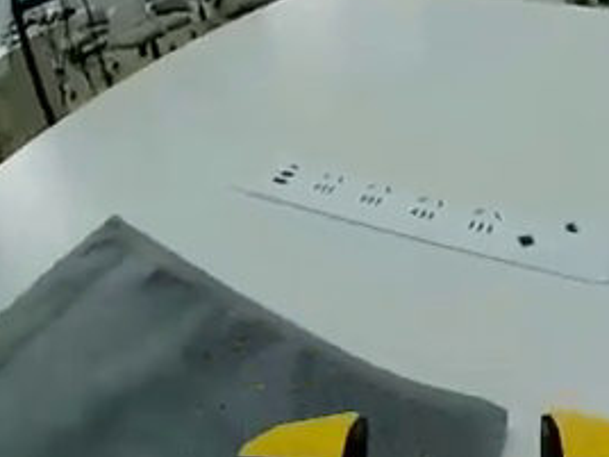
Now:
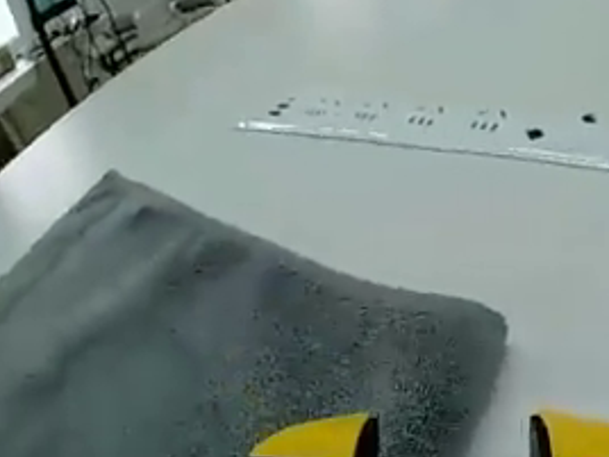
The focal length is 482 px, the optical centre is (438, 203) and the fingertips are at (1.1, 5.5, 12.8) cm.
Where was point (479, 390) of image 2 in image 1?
out of view
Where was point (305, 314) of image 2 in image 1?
[327, 397]
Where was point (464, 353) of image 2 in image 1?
[474, 441]
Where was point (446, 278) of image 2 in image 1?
[454, 374]
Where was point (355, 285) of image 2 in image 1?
[371, 371]
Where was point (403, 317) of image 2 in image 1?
[416, 406]
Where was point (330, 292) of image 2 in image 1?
[349, 376]
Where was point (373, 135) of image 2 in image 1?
[379, 222]
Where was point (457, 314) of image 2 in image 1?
[465, 410]
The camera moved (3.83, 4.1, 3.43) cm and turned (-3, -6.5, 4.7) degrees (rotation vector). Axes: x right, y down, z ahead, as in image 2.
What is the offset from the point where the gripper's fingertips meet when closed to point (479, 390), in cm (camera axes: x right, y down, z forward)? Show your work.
Same point in image 1: out of view, so can't triangulate
Depth ≈ 15.8 cm
Right of the camera ≈ 1.4 cm
Down from the camera ≈ 6.5 cm
From the fingertips = (right, down, depth) − fingertips = (1.4, 6.5, 15.8) − (1.1, 5.5, 12.8) = (0.3, 1.0, 3.0) cm
Between the fingers? no
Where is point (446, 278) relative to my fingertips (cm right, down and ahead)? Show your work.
Same point in image 1: (454, 374)
Lens distortion: small
Without the rotation = (454, 374) rotated by (3, 6.5, -4.7) degrees = (521, 344)
Parallax in x = 521 − 446 = 75 px
Pixels from centre = 521 − 438 = 83 px
Depth = (focal length × move right − pixels from centre × move ahead) ÷ parallax = (482 × 3.83 − 83 × 3.43) ÷ 75 = (1846.06 − 284.69) ÷ 75 = 1561.37 ÷ 75 = 20.8 cm
Right of the camera = (x − centre x) × depth ÷ focal length = (446 − 438) × 20.8 ÷ 482 = 0.3 cm
Down from the camera = (y − centre y) × depth ÷ focal length = (278 − 203) × 20.8 ÷ 482 = 3.2 cm
From the fingertips = (right, down, depth) − fingertips = (0.3, 3.2, 20.8) − (1.1, 5.5, 12.8) = (-0.8, -2.3, 8.0) cm
Between the fingers? no
